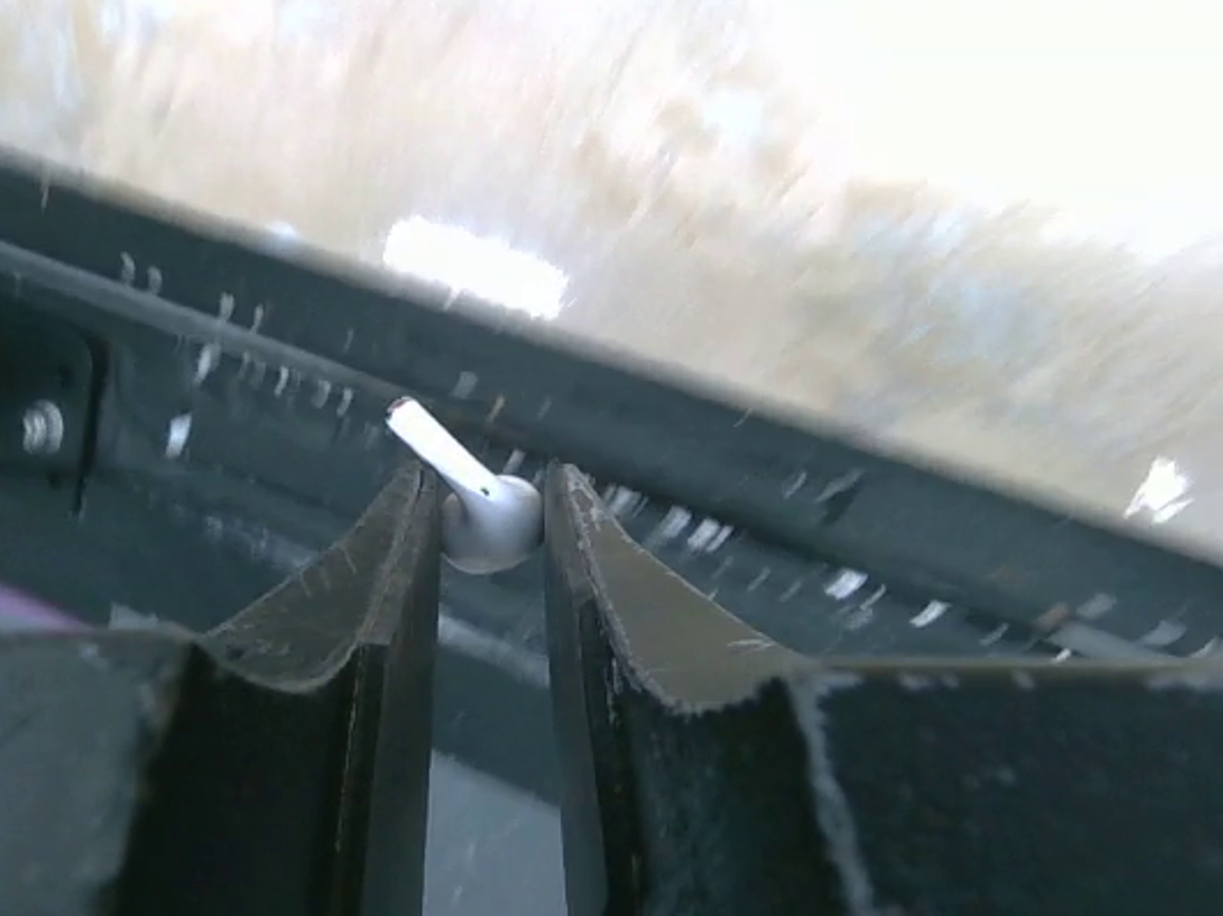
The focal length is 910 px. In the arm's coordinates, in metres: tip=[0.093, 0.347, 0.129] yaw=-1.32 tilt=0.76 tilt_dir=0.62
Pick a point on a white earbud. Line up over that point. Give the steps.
White earbud: pixel (492, 513)
Going straight down, the gripper lands at: (494, 485)
Error right in the image ≈ 0.002 m
Error up in the image ≈ -0.003 m
Image right, in the arm's axes = (cos(yaw), sin(yaw)) = (cos(-1.32), sin(-1.32)) = (0.248, -0.969)
Image up, in the arm's axes = (-sin(yaw), cos(yaw)) = (0.969, 0.248)
Move = error right * image right + error up * image up = 0.002 * (0.248, -0.969) + (-0.003) * (0.969, 0.248) = (-0.002, -0.003) m
Target = tip + move = (0.093, 0.347) + (-0.002, -0.003) = (0.091, 0.344) m
Length of the move = sqrt((-0.002)^2 + (-0.003)^2) = 0.004 m
Lined up already (within 0.02 m)? 0.004 < 0.02, so yes
